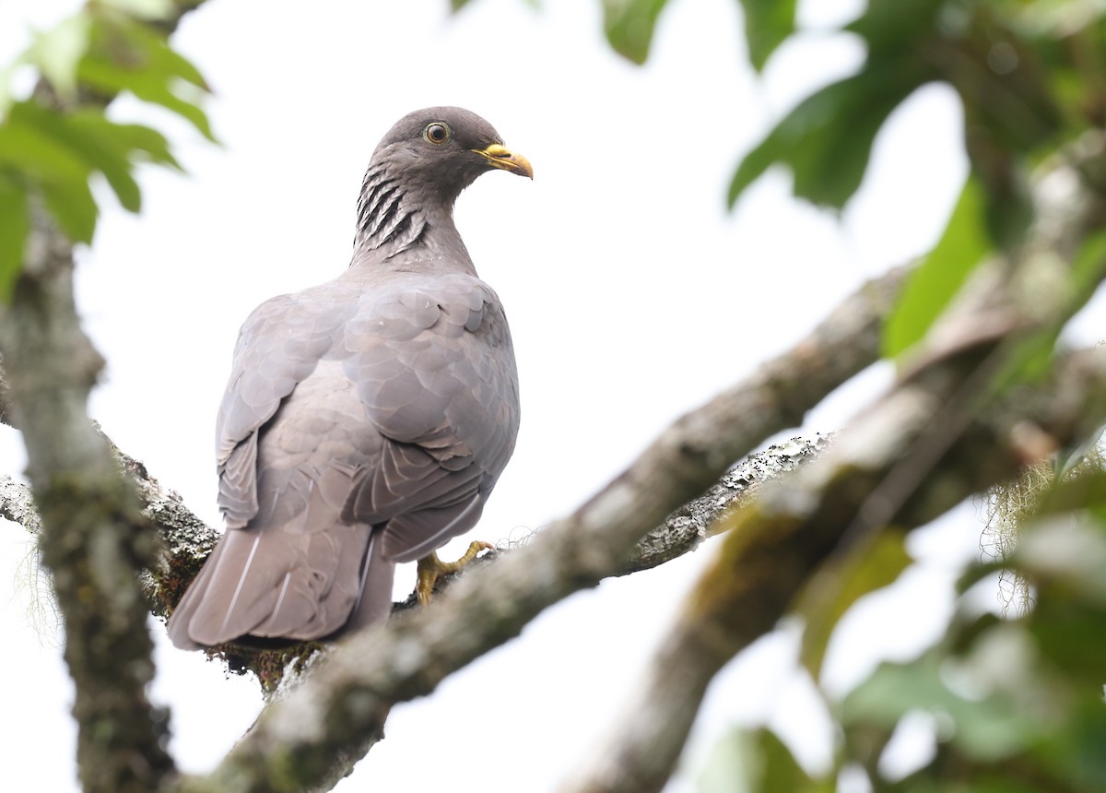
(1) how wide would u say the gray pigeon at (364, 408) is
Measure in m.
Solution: It's about 0.169 m across.
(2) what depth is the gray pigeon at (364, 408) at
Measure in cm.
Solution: Approximately 105.2 cm.
